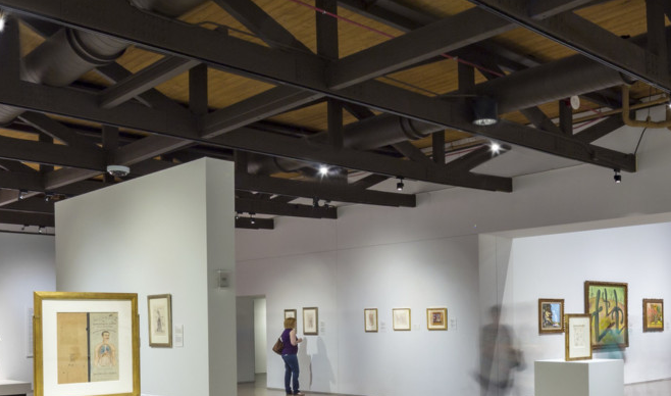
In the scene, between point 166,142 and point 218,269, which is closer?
point 218,269

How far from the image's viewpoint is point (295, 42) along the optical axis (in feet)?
22.9

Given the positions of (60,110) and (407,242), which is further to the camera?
(407,242)

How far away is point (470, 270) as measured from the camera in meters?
14.2

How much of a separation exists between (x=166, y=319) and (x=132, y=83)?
2671mm

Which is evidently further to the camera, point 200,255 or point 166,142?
point 166,142

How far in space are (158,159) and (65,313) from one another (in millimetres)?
9302

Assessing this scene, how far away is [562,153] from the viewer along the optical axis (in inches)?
398

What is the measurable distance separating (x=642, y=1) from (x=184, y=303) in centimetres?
547

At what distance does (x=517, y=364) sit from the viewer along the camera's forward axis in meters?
14.5

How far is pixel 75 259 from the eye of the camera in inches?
444

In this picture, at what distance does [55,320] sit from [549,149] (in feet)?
21.2

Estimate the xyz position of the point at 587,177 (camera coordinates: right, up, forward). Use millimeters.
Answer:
(3845, 317, 12118)

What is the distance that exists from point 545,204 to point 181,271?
634 centimetres

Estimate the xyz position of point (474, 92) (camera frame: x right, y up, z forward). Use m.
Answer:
(1.45, 1.09, 8.38)

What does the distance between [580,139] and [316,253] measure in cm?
832

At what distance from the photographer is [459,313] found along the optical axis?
47.1 feet

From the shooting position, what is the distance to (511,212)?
13.5 metres

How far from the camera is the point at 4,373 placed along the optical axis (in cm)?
2020

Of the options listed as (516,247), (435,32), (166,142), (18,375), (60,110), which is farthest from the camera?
(18,375)

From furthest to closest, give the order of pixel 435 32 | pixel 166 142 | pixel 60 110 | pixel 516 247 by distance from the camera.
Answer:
pixel 516 247, pixel 166 142, pixel 60 110, pixel 435 32

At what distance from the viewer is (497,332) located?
1420cm

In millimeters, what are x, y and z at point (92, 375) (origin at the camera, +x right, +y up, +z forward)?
(-1471, -1096, 5338)
